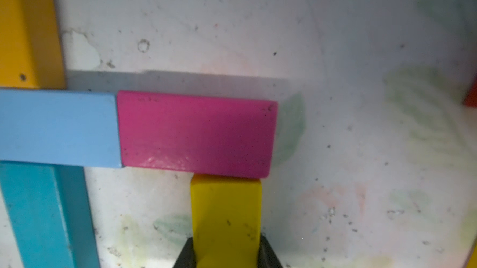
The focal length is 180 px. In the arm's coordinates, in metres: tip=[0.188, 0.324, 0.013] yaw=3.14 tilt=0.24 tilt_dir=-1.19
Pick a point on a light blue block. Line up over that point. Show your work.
Light blue block: at (37, 126)
Spot straight below the gripper: (221, 242)
Gap right in the image ≈ -0.073 m
Gap up in the image ≈ 0.059 m
Image right, in the arm's axes = (cos(yaw), sin(yaw)) = (cos(3.14), sin(3.14)) = (-1.000, 0.002)
Image up, in the arm's axes = (-sin(yaw), cos(yaw)) = (-0.002, -1.000)
Move = gap right * image right + gap up * image up = -0.073 * (-1.000, 0.002) + 0.059 * (-0.002, -1.000) = (0.073, -0.059) m
Target = tip + move = (0.188, 0.324) + (0.073, -0.059) = (0.261, 0.265) m
Length of the move = sqrt(0.073^2 + (-0.059)^2) = 0.094 m
Lined up to begin with (within 0.02 m)? 0.094 >= 0.02, so no
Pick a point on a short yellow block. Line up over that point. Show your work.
Short yellow block: at (225, 198)
Spot straight below the gripper: (221, 242)
Gap right in the image ≈ 0.003 m
Gap up in the image ≈ 0.031 m
Image right, in the arm's axes = (cos(yaw), sin(yaw)) = (cos(3.14), sin(3.14)) = (-1.000, 0.002)
Image up, in the arm's axes = (-sin(yaw), cos(yaw)) = (-0.002, -1.000)
Move = gap right * image right + gap up * image up = 0.003 * (-1.000, 0.002) + 0.031 * (-0.002, -1.000) = (-0.003, -0.031) m
Target = tip + move = (0.188, 0.324) + (-0.003, -0.031) = (0.185, 0.293) m
Length of the move = sqrt((-0.003)^2 + (-0.031)^2) = 0.031 m
Lined up to begin with (within 0.02 m)? 0.031 >= 0.02, so no
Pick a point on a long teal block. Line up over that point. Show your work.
Long teal block: at (44, 191)
Spot straight below the gripper: (221, 242)
Gap right in the image ≈ -0.079 m
Gap up in the image ≈ 0.031 m
Image right, in the arm's axes = (cos(yaw), sin(yaw)) = (cos(3.14), sin(3.14)) = (-1.000, 0.002)
Image up, in the arm's axes = (-sin(yaw), cos(yaw)) = (-0.002, -1.000)
Move = gap right * image right + gap up * image up = -0.079 * (-1.000, 0.002) + 0.031 * (-0.002, -1.000) = (0.079, -0.031) m
Target = tip + move = (0.188, 0.324) + (0.079, -0.031) = (0.267, 0.293) m
Length of the move = sqrt(0.079^2 + (-0.031)^2) = 0.085 m
Lined up to begin with (within 0.02 m)? 0.085 >= 0.02, so no
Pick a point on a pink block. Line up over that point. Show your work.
Pink block: at (203, 135)
Spot straight below the gripper: (221, 242)
Gap right in the image ≈ -0.006 m
Gap up in the image ≈ 0.057 m
Image right, in the arm's axes = (cos(yaw), sin(yaw)) = (cos(3.14), sin(3.14)) = (-1.000, 0.002)
Image up, in the arm's axes = (-sin(yaw), cos(yaw)) = (-0.002, -1.000)
Move = gap right * image right + gap up * image up = -0.006 * (-1.000, 0.002) + 0.057 * (-0.002, -1.000) = (0.006, -0.057) m
Target = tip + move = (0.188, 0.324) + (0.006, -0.057) = (0.194, 0.267) m
Length of the move = sqrt(0.006^2 + (-0.057)^2) = 0.057 m
Lined up to begin with (within 0.02 m)? 0.057 >= 0.02, so no
